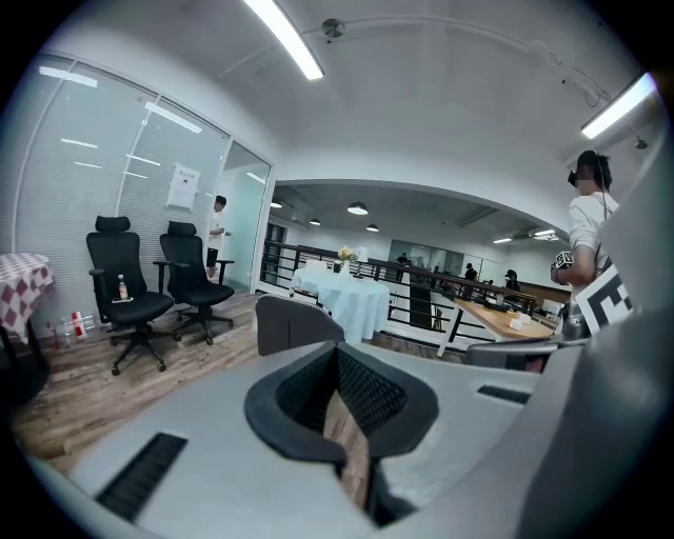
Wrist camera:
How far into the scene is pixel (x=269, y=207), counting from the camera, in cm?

Roughly 262.1 centimeters.

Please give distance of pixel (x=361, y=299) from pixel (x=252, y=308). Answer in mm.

Looks like 1705 millimeters.

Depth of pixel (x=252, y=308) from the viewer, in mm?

That's 2107 millimeters.

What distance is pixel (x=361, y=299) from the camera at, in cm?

Estimated at 121.0 centimeters.

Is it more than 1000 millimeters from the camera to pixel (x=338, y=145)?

Yes

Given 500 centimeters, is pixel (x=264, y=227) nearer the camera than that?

Yes

